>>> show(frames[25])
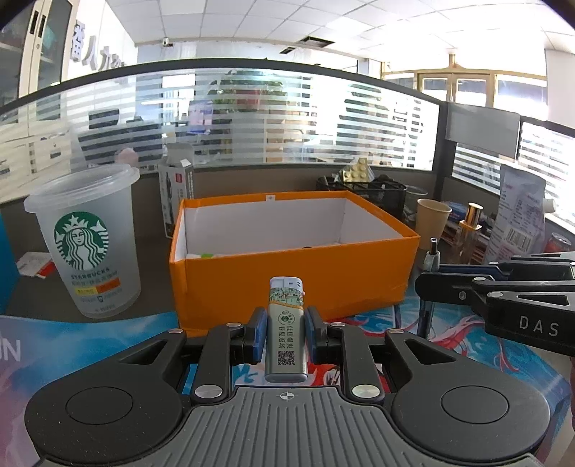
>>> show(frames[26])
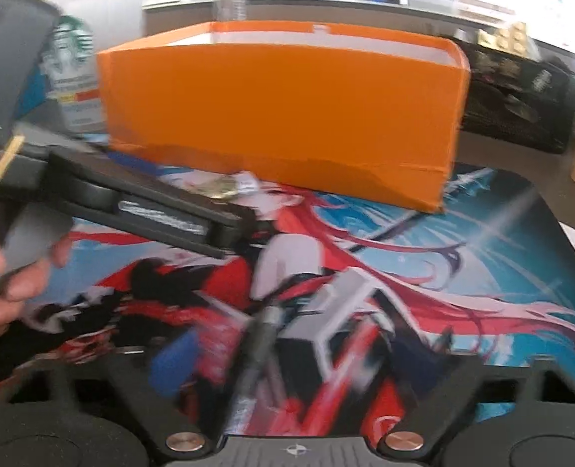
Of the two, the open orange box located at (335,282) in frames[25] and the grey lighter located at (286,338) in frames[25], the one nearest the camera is the grey lighter.
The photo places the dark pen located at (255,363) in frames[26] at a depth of 15.3 cm.
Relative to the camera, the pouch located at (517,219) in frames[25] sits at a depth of 30.2 cm.
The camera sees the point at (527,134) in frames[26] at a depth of 37.0 cm.
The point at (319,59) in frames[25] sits 440.0 cm from the camera.
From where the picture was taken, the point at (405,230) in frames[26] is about 22.9 cm away.
